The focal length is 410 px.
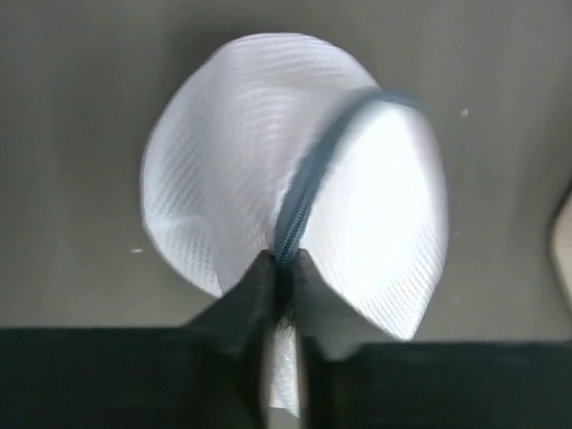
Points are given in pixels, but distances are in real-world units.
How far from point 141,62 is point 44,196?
0.082m

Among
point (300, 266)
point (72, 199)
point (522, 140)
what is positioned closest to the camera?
point (300, 266)

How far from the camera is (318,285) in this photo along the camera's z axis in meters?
0.107

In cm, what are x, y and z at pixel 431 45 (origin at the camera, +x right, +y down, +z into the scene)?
(10.9, -12.6, 30.1)

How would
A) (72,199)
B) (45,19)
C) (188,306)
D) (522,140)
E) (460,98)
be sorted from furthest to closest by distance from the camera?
(522,140), (460,98), (188,306), (72,199), (45,19)

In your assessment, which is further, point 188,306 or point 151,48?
point 188,306

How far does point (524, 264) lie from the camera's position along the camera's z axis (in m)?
0.447

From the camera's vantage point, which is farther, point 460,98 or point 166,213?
point 460,98

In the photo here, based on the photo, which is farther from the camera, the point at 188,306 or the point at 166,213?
the point at 188,306

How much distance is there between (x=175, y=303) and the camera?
0.245m

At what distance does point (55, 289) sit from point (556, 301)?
550 millimetres

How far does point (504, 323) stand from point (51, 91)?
0.478 m

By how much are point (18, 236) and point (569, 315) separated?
0.618 metres

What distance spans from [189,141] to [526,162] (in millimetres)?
356

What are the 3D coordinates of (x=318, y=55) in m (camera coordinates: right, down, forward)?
(0.017, -0.083, 0.212)

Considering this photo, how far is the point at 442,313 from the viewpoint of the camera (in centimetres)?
38.9

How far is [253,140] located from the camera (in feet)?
0.547

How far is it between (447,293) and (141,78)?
0.323 m

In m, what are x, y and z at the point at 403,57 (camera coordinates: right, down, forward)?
(0.084, -0.112, 0.290)

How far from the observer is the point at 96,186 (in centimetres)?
20.7

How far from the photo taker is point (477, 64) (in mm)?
332

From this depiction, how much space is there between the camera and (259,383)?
75 mm

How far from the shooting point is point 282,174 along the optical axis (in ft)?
0.504
